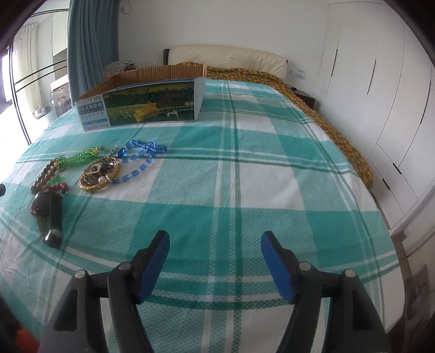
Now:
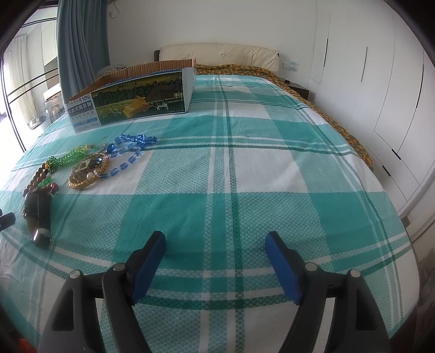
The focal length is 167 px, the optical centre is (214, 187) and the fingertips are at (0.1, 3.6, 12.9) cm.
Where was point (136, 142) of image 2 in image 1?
[146, 149]
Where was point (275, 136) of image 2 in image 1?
[279, 152]
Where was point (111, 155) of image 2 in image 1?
[123, 161]
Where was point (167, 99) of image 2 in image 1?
[178, 107]
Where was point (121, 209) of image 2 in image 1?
[133, 216]
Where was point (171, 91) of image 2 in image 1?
[182, 99]
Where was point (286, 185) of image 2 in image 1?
[285, 203]
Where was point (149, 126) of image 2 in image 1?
[159, 133]
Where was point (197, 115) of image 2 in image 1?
[206, 125]
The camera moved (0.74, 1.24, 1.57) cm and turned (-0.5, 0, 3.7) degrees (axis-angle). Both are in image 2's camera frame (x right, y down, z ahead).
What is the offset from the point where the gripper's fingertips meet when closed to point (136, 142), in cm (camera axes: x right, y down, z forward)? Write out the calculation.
Same point in image 1: (146, 149)
Lens distortion: too large to triangulate
Depth by eye ≈ 21.1 cm
Right of the camera ≈ -11.0 cm
Down from the camera ≈ -6.4 cm
Offset = (right, down, depth) - fingertips = (-11.0, -6.4, 21.1) - (0.1, 3.6, 12.9) = (-11.1, -10.0, 8.2) cm
Between the fingers? no
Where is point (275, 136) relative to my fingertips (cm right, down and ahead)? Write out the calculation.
Same point in image 1: (279, 152)
Lens distortion: too large to triangulate
Depth by eye ≈ 22.6 cm
Right of the camera ≈ 9.0 cm
Down from the camera ≈ -7.6 cm
Offset = (right, down, depth) - fingertips = (9.0, -7.6, 22.6) - (0.1, 3.6, 12.9) = (8.9, -11.2, 9.7) cm
Between the fingers? no
